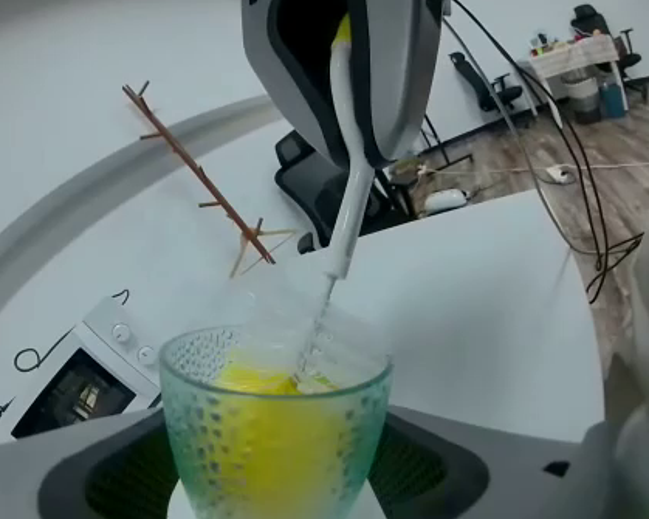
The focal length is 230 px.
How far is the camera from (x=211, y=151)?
43.80 inches

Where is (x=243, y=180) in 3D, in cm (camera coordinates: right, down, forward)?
(-42.6, -44.7, 122.2)

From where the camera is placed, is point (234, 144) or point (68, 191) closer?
point (68, 191)

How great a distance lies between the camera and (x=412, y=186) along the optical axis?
1.030 metres

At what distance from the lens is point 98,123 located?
0.614 m

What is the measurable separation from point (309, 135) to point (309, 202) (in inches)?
52.39

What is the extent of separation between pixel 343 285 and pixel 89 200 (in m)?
1.027

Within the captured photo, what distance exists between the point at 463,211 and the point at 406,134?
33.9cm

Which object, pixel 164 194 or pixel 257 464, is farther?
pixel 164 194

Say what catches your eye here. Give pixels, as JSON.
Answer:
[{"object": "dimpled pale green glass cup", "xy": [274, 465]}, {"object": "brush stem", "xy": [336, 233]}]

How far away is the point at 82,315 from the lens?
1.779 feet

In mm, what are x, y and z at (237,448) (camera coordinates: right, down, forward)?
(-18, 44, 41)

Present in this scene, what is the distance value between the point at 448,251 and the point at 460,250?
17mm

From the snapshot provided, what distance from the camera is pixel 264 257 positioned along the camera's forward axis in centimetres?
100.3

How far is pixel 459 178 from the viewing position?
7.190 feet

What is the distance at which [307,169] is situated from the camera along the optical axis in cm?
136.2

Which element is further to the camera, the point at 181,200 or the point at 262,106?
the point at 262,106

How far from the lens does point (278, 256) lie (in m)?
1.154
